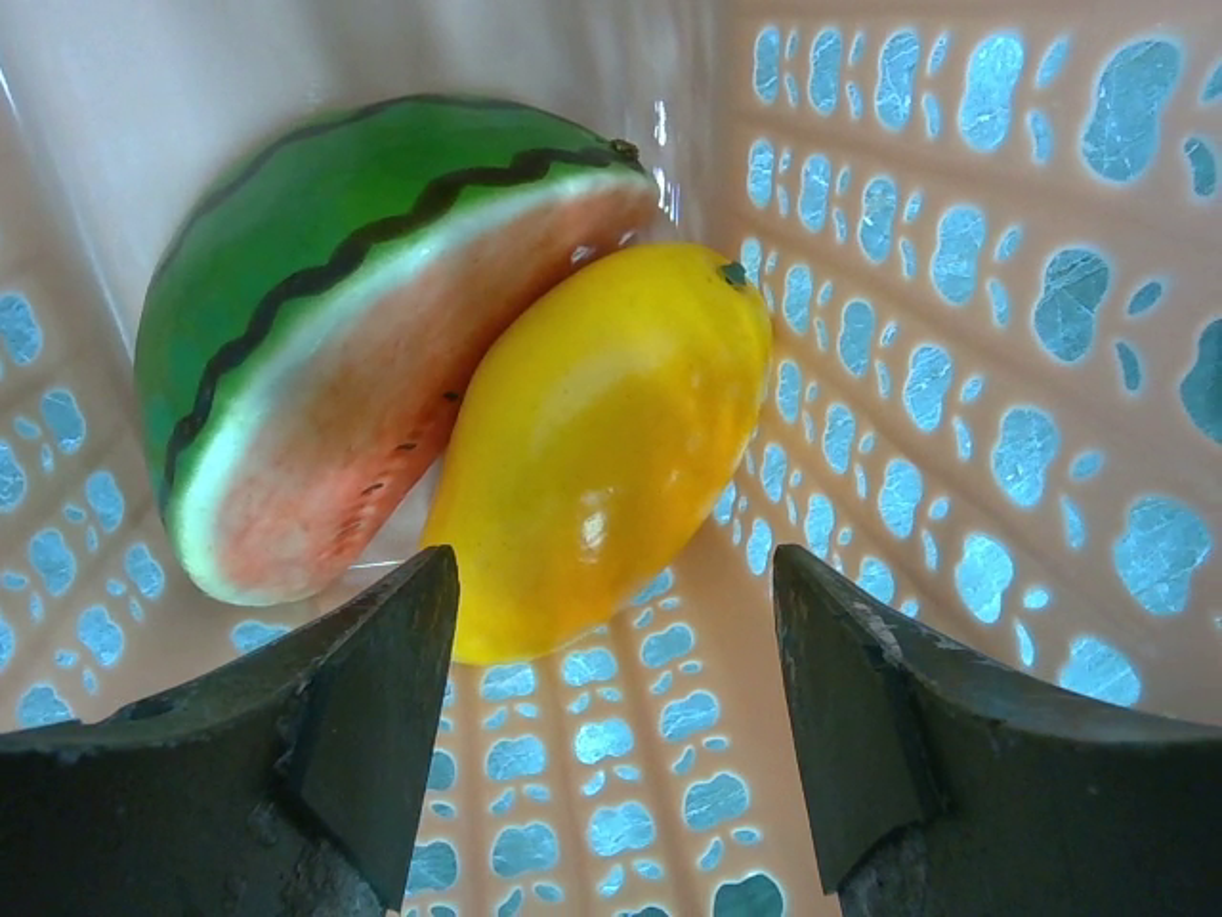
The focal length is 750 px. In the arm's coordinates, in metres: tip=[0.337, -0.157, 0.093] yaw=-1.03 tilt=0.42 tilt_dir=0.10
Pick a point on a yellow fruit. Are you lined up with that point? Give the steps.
Yellow fruit: pixel (608, 415)
Spot straight below the gripper: (600, 519)
Offset right in the image ≈ 0.002 m
Offset up in the image ≈ 0.023 m
Image right, in the arm's axes = (cos(yaw), sin(yaw)) = (cos(-1.03), sin(-1.03)) = (0.515, -0.857)
Image up, in the arm's axes = (-sin(yaw), cos(yaw)) = (0.857, 0.515)
Move = offset right × image right + offset up × image up = 0.002 × (0.515, -0.857) + 0.023 × (0.857, 0.515) = (0.021, 0.010) m
New position = tip + move = (0.337, -0.157) + (0.021, 0.010) = (0.358, -0.147) m
Distance to move = √(0.021² + 0.010²) = 0.023 m
Lined up (within 0.02 m)? 0.023 ≥ 0.02, so no
